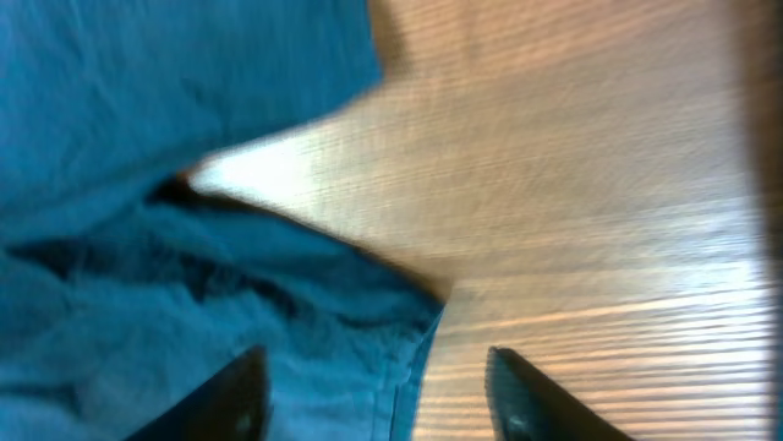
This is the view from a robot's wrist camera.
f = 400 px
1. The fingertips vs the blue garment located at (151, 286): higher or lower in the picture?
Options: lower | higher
lower
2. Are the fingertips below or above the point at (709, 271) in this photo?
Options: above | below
below
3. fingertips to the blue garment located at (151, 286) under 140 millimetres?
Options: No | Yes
No
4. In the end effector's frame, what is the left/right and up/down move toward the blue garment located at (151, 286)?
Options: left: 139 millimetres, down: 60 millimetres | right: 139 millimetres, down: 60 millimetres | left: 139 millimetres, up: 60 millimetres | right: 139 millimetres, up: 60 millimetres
left: 139 millimetres, down: 60 millimetres
